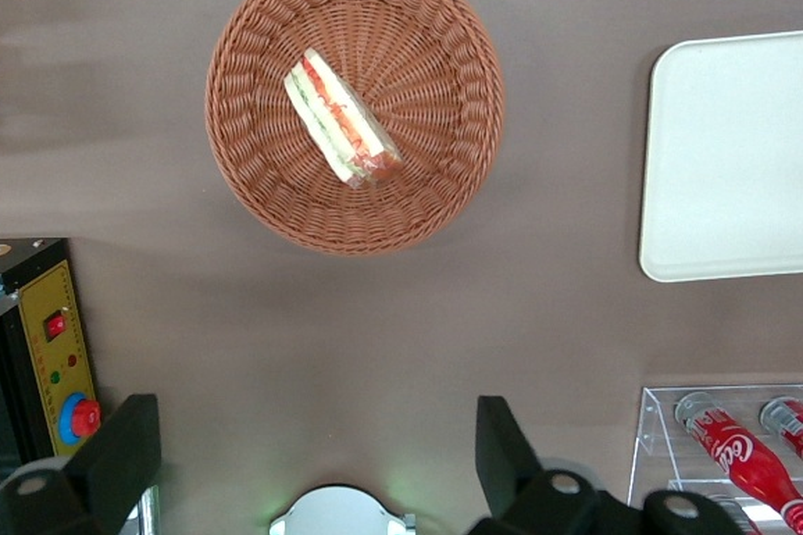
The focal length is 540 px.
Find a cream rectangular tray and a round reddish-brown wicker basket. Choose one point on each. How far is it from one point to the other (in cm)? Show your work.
Cream rectangular tray: pixel (727, 154), depth: about 58.1 cm
Round reddish-brown wicker basket: pixel (261, 184), depth: about 57.6 cm
Offset across the image: about 50.4 cm
Depth offset = 58.1 - 57.6 = 0.5 cm
Distance = sqrt(offset across the image^2 + depth offset^2) = sqrt(50.4^2 + 0.5^2) = 50.4 cm
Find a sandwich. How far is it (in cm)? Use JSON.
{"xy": [338, 120], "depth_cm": 48.8}
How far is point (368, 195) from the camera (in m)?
0.59
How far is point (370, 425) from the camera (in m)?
0.70
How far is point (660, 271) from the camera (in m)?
0.62
